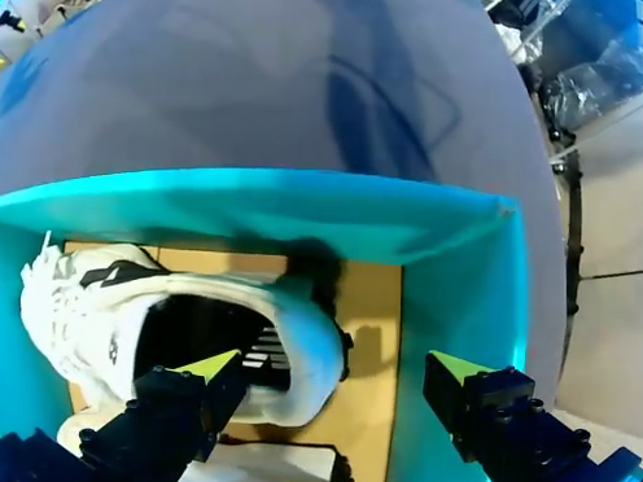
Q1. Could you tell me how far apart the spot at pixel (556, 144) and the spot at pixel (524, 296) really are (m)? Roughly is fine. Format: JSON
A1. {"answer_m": 1.98}

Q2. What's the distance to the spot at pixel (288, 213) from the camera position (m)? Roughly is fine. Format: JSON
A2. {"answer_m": 0.11}

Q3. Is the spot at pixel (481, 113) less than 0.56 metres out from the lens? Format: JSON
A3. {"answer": true}

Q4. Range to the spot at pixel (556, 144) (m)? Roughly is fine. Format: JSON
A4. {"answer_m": 1.23}

